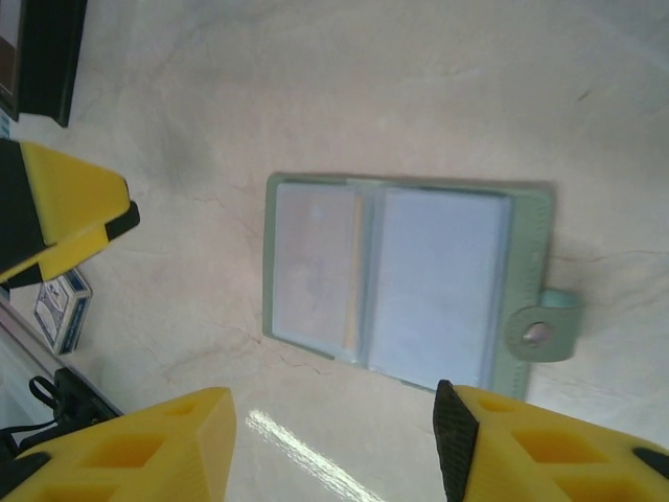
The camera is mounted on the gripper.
Input: Tell me how much more distant the surface at (185, 339) is than the surface at (648, 29). Use a full sentence.
Output: In this image, the surface at (185, 339) is behind the surface at (648, 29) by roughly 178 millimetres.
Input: what depth is the surface at (597, 186) at
Use a full sentence.
Output: Seen from the camera, the surface at (597, 186) lies at a depth of 162 millimetres.
Input: What distance is the surface at (595, 215) from the camera at? Use a full sentence.
Output: By my estimate, the surface at (595, 215) is 163 millimetres from the camera.
